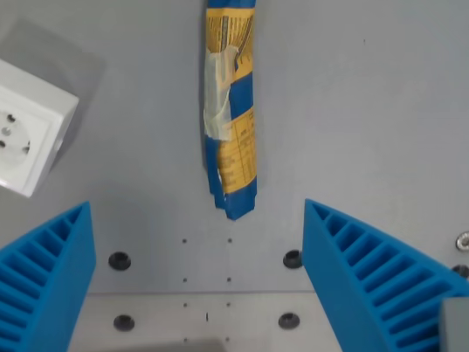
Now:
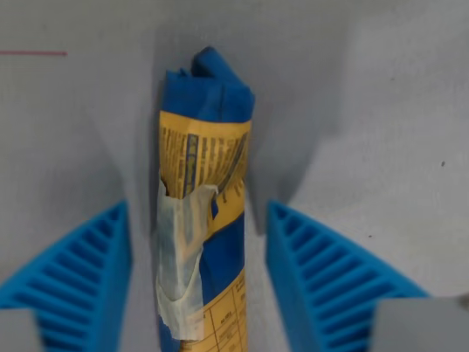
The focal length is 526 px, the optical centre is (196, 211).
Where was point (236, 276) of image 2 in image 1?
[248, 109]
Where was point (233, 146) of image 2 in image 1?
[246, 22]
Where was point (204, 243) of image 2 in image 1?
[231, 84]
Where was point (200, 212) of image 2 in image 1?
[229, 63]
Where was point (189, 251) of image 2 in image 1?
[223, 85]
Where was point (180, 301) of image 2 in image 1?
[219, 115]
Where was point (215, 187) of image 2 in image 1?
[237, 48]
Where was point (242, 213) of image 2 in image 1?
[251, 72]
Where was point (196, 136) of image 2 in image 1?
[227, 17]
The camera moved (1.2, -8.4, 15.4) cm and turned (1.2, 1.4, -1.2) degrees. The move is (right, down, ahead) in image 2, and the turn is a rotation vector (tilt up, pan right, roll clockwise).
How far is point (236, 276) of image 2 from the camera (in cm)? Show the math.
Match in image 1: (248, 109)
Lens distortion: small
Corrected for the turn = (248, 109) rotated by (-1.2, -1.4, 1.2) degrees = (237, 122)
Shift in y = 122 - 276 = -154 px
Pixels from centre = 122 - 211 = -89 px
Depth = (focal length · move down - pixels from centre · move ahead) / shift = (526 · (-8.4) - (-89) · 15.4) / (-154) = (-4418.4 - (-1370.6)) / (-154) = -3047.8 / (-154) = 19.8 cm
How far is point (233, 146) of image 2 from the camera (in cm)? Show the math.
Match in image 1: (246, 22)
Lens distortion: small
Corrected for the turn = (246, 22) rotated by (-1.2, -1.4, 1.2) degrees = (237, 36)
Shift in y = 36 - 146 = -110 px
Pixels from centre = 36 - 211 = -175 px
Depth = (focal length · move down - pixels from centre · move ahead) / shift = (526 · (-8.4) - (-175) · 15.4) / (-110) = (-4418.4 - (-2695)) / (-110) = -1723.4 / (-110) = 15.7 cm
